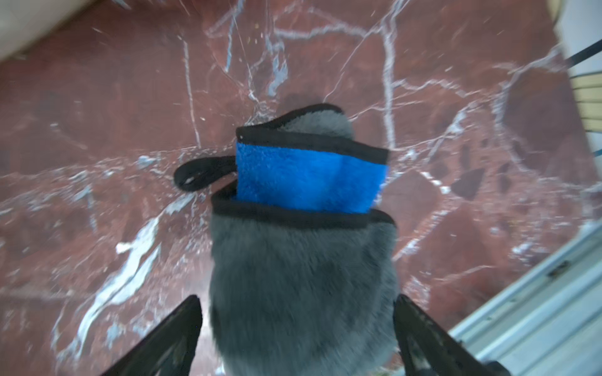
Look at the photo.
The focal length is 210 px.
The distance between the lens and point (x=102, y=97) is 12.8 cm.
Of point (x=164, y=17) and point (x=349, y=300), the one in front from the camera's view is point (x=349, y=300).
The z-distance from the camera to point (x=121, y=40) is 12.7 cm.
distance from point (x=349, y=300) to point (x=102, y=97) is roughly 18.0 cm
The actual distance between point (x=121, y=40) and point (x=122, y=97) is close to 3.1 cm.
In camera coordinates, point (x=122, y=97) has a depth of 13.0 cm.
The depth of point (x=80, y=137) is 12.9 cm.
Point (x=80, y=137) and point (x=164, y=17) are 8.5 cm apart.
